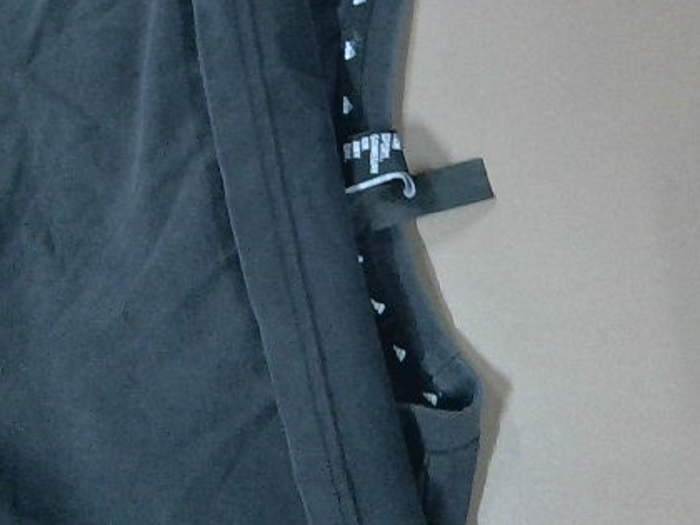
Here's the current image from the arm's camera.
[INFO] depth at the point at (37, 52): 366 mm.
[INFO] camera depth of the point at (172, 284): 332 mm.
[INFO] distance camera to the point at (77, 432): 346 mm.
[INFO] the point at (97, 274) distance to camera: 348 mm.
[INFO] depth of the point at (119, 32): 350 mm.
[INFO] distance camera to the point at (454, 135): 293 mm.
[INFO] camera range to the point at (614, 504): 260 mm.
